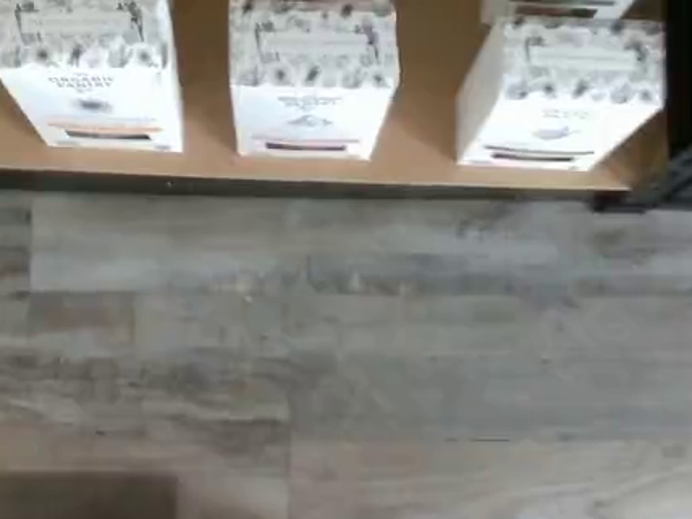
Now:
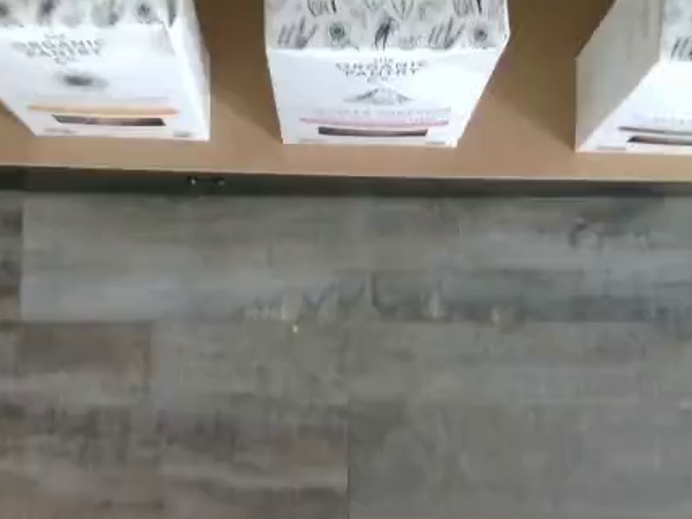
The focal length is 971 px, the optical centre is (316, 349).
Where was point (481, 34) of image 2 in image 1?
[379, 79]
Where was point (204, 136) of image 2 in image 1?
[178, 148]
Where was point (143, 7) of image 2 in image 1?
[144, 55]
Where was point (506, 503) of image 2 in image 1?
[409, 430]
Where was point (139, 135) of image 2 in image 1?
[129, 146]
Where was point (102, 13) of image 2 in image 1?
[115, 59]
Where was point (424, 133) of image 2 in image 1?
[344, 148]
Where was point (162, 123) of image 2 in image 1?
[148, 138]
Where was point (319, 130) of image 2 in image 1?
[266, 144]
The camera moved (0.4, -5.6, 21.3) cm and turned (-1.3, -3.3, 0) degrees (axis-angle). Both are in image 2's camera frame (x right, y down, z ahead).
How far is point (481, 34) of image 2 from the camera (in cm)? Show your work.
Same point in image 1: (379, 79)
Lens distortion: small
With the camera's turn undone = (379, 79) rotated by (1.3, 3.3, 0) degrees = (436, 54)
Parallax in x = 436 − 481 = -45 px
Pixels from centre = 436 − 316 = 120 px
Depth = (focal length × move right − pixels from centre × move ahead) / parallax = (971 × 0.4 − 120 × 21.3) / (-45) = (388.4 − 2556) / (-45) = -2167.6 / (-45) = 48.2 cm
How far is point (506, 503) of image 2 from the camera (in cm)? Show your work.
Same point in image 1: (409, 430)
Lens distortion: small
With the camera's turn undone = (409, 430) rotated by (1.3, 3.3, 0) degrees = (466, 408)
Parallax in y = 408 − 503 = -95 px
Pixels from centre = 408 − 349 = 59 px
Depth = (focal length × move down − pixels from centre × move ahead) / parallax = (971 × (-5.6) − 59 × 21.3) / (-95) = (-5437.6 − 1256.7) / (-95) = -6694.3 / (-95) = 70.5 cm
